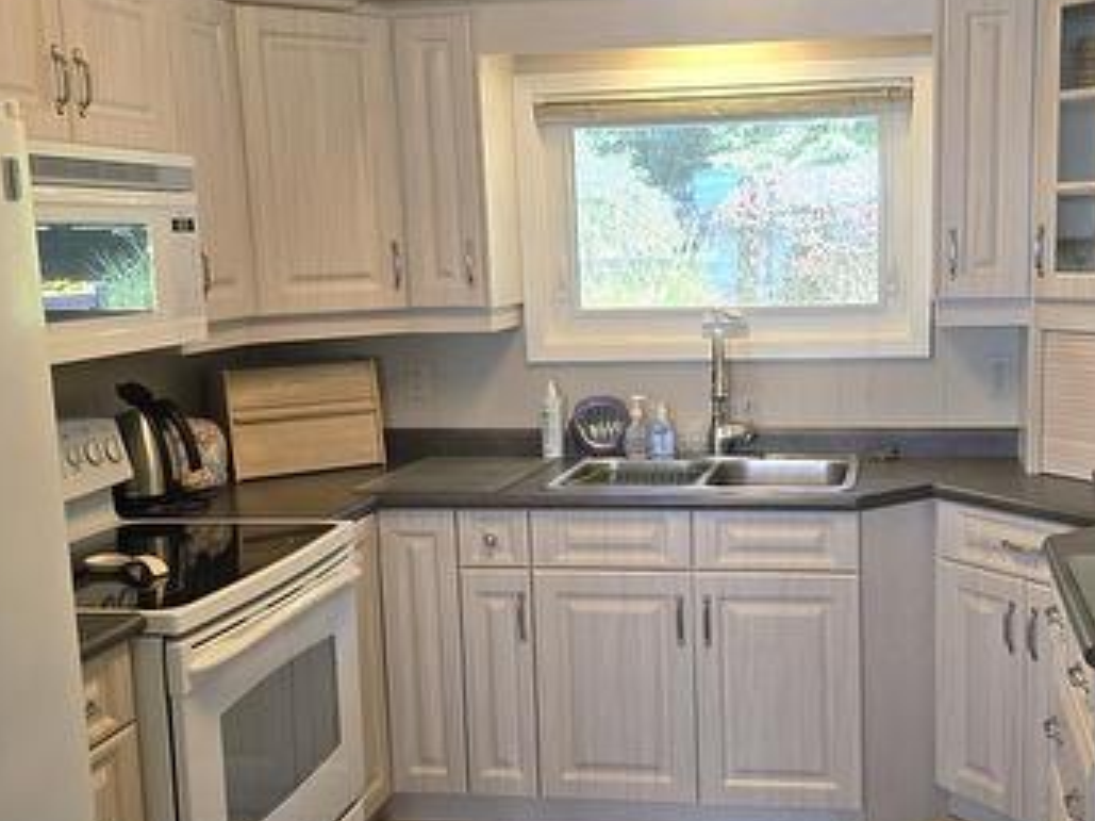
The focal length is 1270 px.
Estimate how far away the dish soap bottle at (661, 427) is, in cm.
365.0
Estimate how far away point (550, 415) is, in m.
3.729
